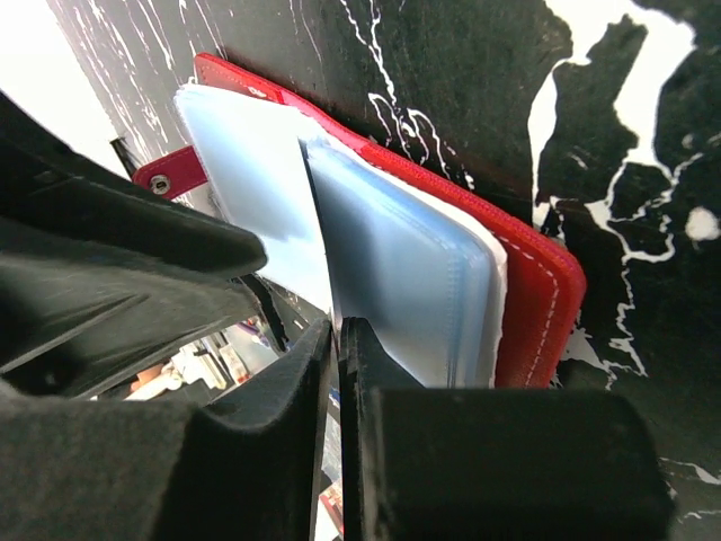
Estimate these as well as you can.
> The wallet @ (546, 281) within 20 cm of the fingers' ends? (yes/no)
Yes.
